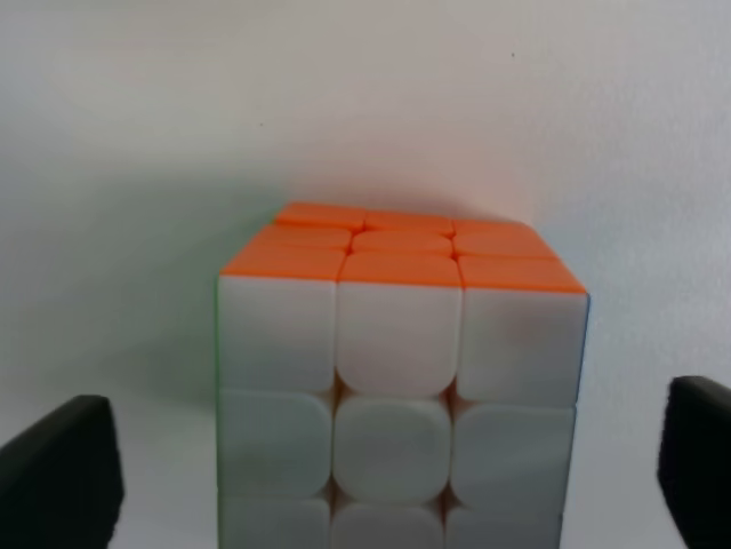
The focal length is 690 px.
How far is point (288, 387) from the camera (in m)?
0.109
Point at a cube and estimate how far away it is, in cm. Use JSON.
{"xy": [527, 305], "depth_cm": 10.4}
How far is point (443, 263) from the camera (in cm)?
11.6
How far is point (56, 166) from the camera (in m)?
0.152
